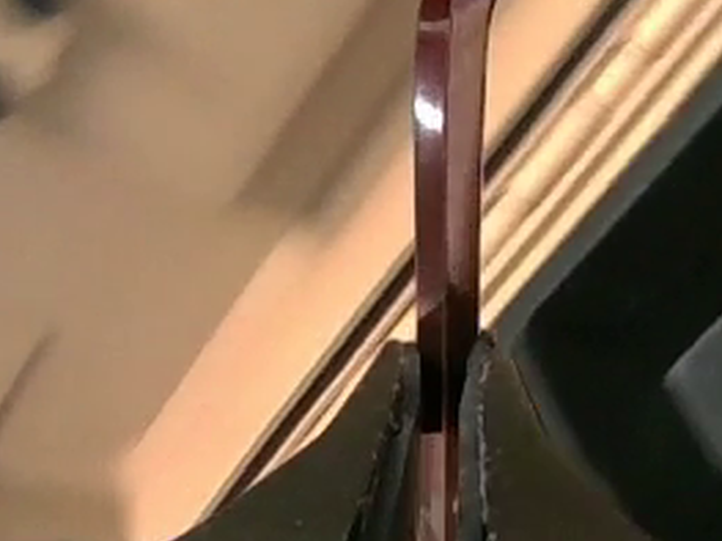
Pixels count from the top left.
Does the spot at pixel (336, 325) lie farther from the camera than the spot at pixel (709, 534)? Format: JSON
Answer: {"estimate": true}
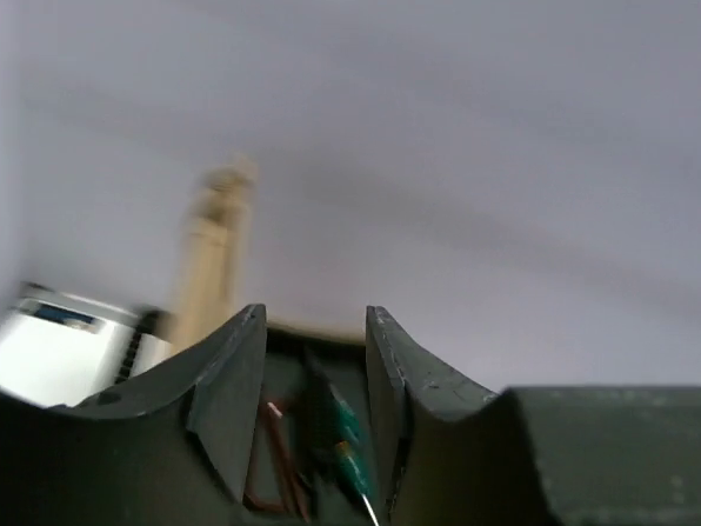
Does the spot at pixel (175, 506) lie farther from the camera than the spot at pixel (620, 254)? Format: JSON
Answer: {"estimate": false}
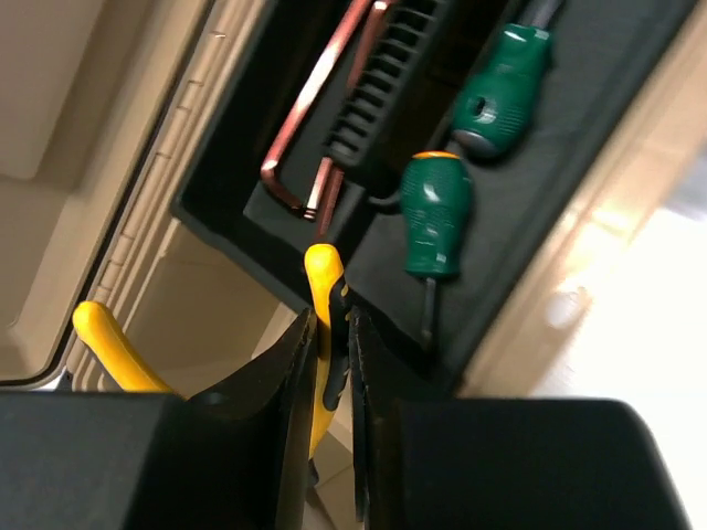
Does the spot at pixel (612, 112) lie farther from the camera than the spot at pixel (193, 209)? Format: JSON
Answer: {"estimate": false}
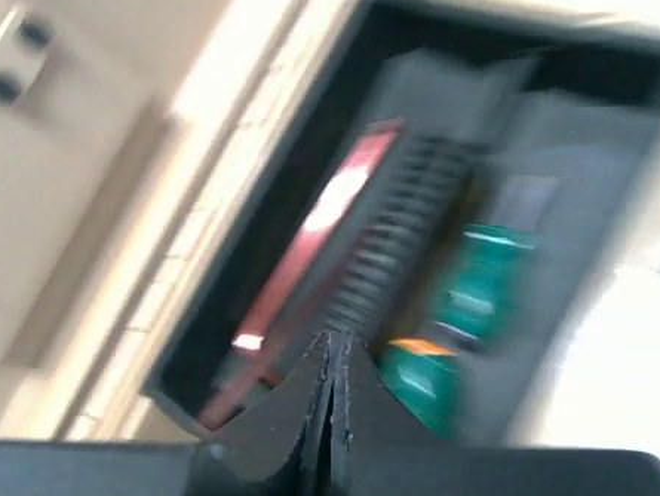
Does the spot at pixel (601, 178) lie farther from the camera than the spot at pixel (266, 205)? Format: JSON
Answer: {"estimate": false}
